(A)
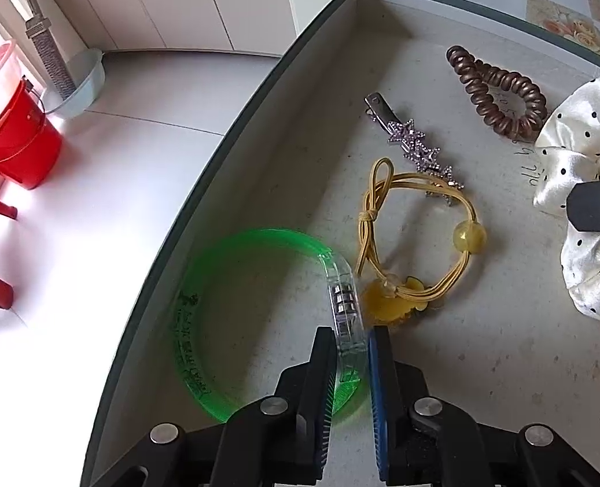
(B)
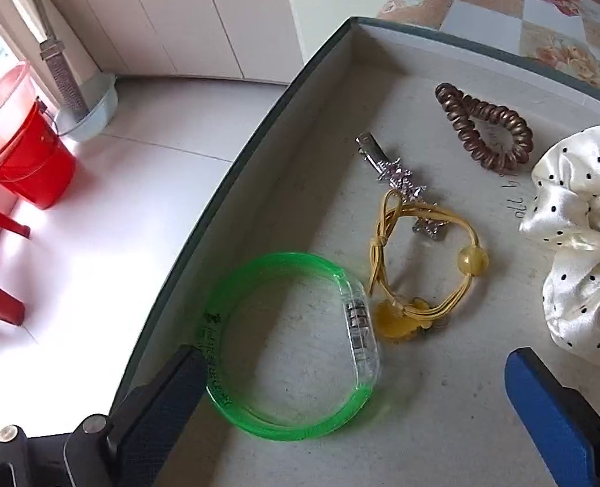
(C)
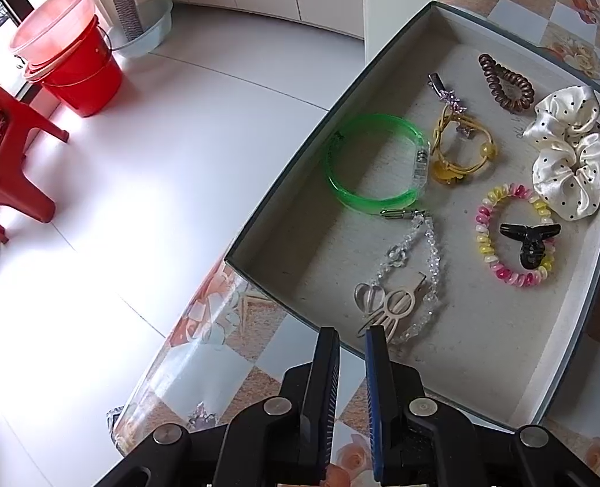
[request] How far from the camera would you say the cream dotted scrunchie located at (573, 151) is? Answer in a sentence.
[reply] From where the picture was taken, the cream dotted scrunchie located at (573, 151) is about 8.0 inches away.
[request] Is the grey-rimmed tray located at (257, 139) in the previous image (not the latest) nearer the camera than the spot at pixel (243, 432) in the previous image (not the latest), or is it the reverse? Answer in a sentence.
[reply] Of the grey-rimmed tray located at (257, 139) in the previous image (not the latest) and the spot at pixel (243, 432) in the previous image (not the latest), nearest the camera position is the spot at pixel (243, 432) in the previous image (not the latest).
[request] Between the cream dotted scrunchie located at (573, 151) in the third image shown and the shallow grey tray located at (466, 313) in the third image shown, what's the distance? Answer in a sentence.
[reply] The shallow grey tray located at (466, 313) in the third image shown lies at a distance from the cream dotted scrunchie located at (573, 151) in the third image shown of about 5.9 inches.
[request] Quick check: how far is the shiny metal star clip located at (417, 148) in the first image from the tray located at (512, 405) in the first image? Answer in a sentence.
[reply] A string stretched from the shiny metal star clip located at (417, 148) in the first image to the tray located at (512, 405) in the first image would measure 4.5 inches.
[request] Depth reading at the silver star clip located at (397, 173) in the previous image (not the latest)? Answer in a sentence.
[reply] The camera sees the silver star clip located at (397, 173) in the previous image (not the latest) at a depth of 6.3 inches.
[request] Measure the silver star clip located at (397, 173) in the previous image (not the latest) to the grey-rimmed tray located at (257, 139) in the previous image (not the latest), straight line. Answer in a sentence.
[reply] Going straight from the silver star clip located at (397, 173) in the previous image (not the latest) to the grey-rimmed tray located at (257, 139) in the previous image (not the latest) covers 2.6 inches.
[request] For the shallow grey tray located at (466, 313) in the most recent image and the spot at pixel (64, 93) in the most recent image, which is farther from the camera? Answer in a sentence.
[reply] Between the shallow grey tray located at (466, 313) in the most recent image and the spot at pixel (64, 93) in the most recent image, the object deeper in the scene is the spot at pixel (64, 93) in the most recent image.
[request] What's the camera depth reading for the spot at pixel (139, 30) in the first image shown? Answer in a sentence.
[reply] Measured from the camera, the spot at pixel (139, 30) in the first image shown is 38.5 inches away.
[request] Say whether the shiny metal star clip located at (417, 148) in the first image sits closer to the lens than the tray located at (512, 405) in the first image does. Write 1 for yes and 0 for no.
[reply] 0
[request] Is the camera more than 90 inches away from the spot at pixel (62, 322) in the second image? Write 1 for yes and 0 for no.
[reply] 0
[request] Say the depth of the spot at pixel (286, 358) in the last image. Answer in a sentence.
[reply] The distance between the lens and the spot at pixel (286, 358) in the last image is 8.8 inches.
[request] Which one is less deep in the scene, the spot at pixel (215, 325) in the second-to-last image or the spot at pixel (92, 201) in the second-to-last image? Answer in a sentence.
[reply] Comparing how far the spot at pixel (215, 325) in the second-to-last image and the spot at pixel (92, 201) in the second-to-last image are from the camera, the nearer is the spot at pixel (215, 325) in the second-to-last image.
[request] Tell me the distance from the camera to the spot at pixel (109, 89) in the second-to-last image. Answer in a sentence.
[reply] From the lens, the spot at pixel (109, 89) in the second-to-last image is about 45.8 inches away.
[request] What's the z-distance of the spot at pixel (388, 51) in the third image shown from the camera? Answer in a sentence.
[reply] The distance between the lens and the spot at pixel (388, 51) in the third image shown is 9.8 inches.
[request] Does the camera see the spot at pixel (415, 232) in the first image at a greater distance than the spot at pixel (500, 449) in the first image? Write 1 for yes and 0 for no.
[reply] 1
